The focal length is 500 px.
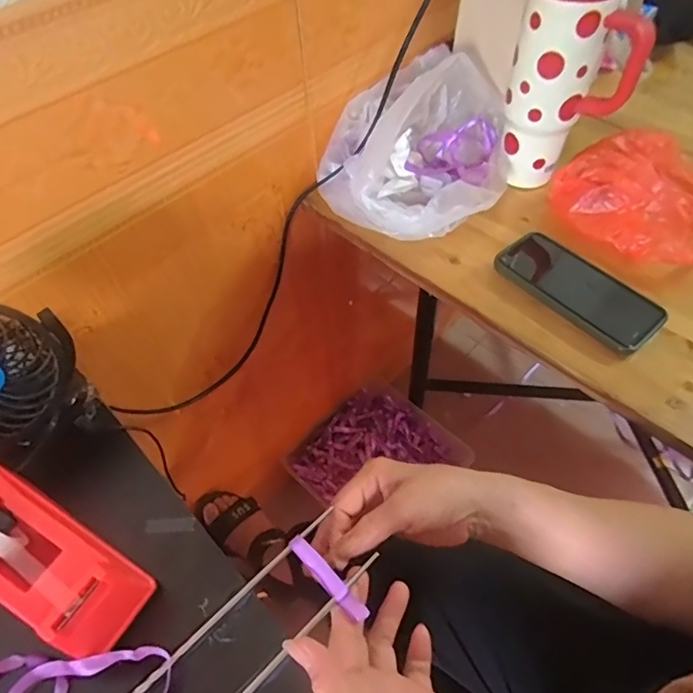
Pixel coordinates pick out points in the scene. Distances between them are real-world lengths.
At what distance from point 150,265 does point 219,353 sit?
193 millimetres

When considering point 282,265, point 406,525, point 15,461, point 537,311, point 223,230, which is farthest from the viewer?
point 282,265

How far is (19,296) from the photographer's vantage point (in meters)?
0.448

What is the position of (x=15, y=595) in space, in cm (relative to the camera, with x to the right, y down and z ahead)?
(-20.2, 15.1, 30.4)

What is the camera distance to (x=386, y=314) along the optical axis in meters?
1.156

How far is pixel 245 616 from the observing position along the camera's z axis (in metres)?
0.341

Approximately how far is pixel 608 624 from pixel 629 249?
1.191 ft

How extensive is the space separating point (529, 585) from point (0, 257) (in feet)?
1.797

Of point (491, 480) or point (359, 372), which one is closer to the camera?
point (491, 480)

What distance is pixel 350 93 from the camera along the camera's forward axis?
0.613m

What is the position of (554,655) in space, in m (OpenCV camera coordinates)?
(0.183, 0.271, 0.438)

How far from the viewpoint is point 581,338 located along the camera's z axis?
481 mm

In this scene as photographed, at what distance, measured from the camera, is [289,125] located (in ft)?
1.902

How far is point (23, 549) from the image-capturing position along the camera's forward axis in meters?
0.315

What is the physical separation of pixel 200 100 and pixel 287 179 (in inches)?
6.32

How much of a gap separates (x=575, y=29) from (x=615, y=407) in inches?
13.95

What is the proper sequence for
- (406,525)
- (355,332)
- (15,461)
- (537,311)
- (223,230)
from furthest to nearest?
1. (355,332)
2. (223,230)
3. (537,311)
4. (15,461)
5. (406,525)

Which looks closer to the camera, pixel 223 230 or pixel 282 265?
pixel 223 230

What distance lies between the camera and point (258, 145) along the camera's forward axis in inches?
22.06

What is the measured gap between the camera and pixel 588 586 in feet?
1.252

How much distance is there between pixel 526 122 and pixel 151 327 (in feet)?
1.594

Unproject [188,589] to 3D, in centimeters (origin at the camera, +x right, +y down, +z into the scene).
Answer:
(-11.3, 17.3, 35.5)

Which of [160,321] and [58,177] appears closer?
[58,177]
